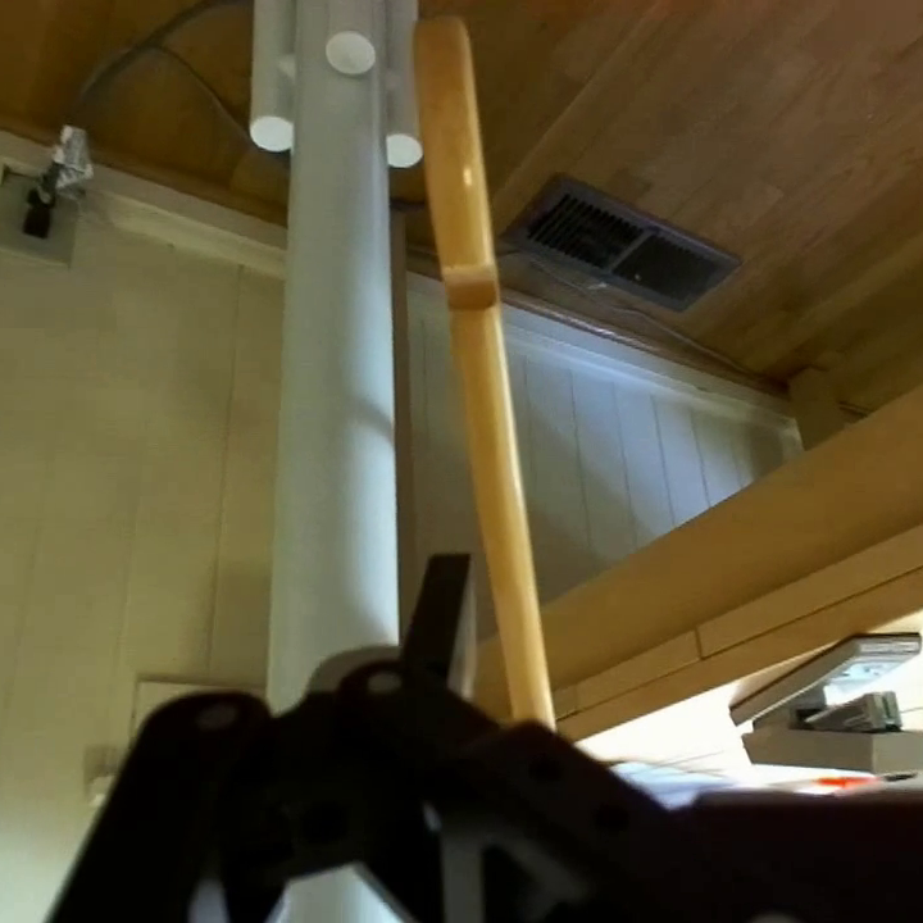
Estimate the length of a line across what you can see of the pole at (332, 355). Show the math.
Actual size: about 3.6 cm
Opposite edges: (283, 354), (393, 358)
Apparent size = sqrt((393 - 283)^2 + (358 - 354)^2) = 110 px
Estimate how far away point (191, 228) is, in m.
1.067
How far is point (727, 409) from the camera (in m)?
1.567
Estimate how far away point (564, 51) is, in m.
0.988
